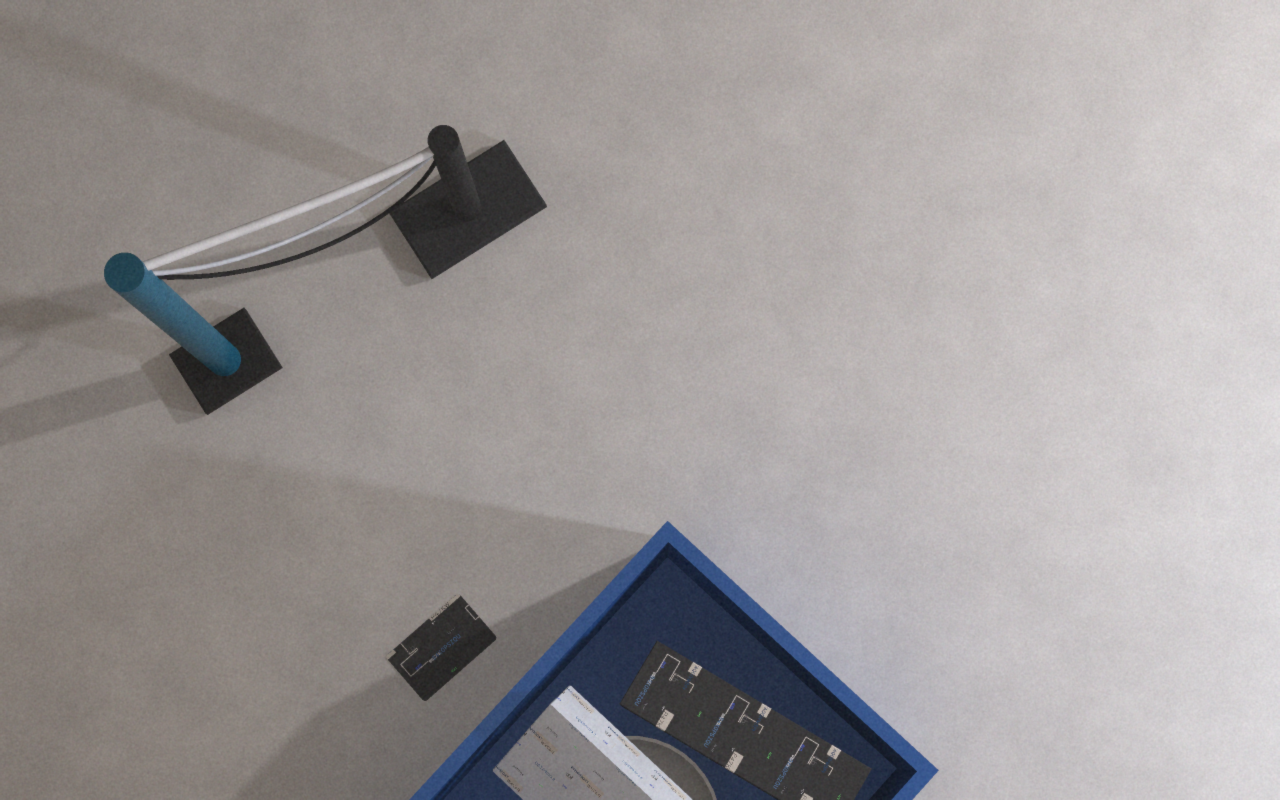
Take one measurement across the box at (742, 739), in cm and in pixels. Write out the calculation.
Physical size ≈ 5.9 cm
Endpoints: (726, 768), (764, 705)
Size in pixels = √((764 - 726)² + (768 - 705)²) = 74 px
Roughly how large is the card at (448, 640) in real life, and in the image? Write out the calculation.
Physical size ≈ 8.5 cm
Endpoints: (405, 678), (477, 615)
Size in pixels = √((477 - 405)² + (678 - 615)²) = 96 px
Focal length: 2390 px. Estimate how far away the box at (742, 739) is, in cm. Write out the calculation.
Distance = focal length × physical size / size in pixels = 2390 × 5.9 / 74 = 190.6 cm
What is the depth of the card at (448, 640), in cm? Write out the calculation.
Distance = focal length × physical size / size in pixels = 2390 × 8.5 / 96 = 211.6 cm
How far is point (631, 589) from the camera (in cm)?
204.7
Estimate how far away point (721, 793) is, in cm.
210.2
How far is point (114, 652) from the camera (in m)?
2.126
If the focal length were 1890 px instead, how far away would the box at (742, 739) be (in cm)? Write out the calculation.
Distance = focal length × physical size / size in pixels = 1890 × 5.9 / 74 = 150.7 cm
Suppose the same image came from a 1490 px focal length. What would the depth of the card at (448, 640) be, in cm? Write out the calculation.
Distance = focal length × physical size / size in pixels = 1490 × 8.5 / 96 = 131.9 cm
